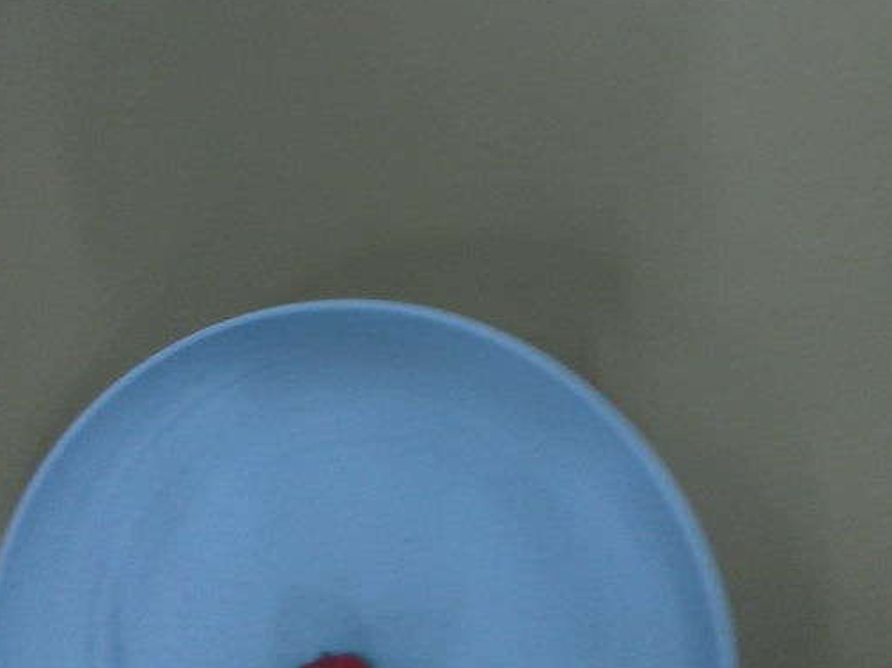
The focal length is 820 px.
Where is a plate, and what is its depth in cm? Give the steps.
Position in the image: (360, 493)
Edges: (31, 485), (674, 485)
Size in the image = 674 - 31 = 643 px
Real size ≈ 18.9 cm
Depth = focal length * real size / size in the image = 820 * 18.9 / 643 = 24.1 cm
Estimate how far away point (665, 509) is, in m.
0.232
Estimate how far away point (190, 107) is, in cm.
27.0
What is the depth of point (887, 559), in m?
0.246
